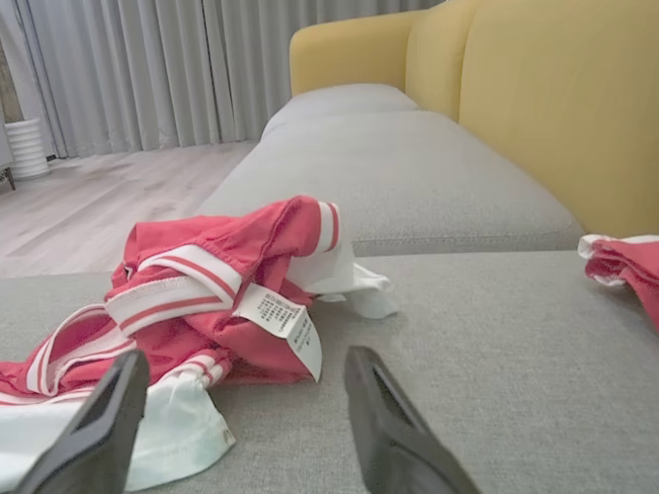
> Estimate the camera's range to pixel (205, 135).
A. 145.5 in B. 95.9 in
A.
> I want the one farther from the camera, pixel (528, 311) or pixel (441, 104).
A. pixel (528, 311) B. pixel (441, 104)
B.
> I need to know if pixel (272, 257) is closer than 5 in to the camera.
A. Yes B. No
B.
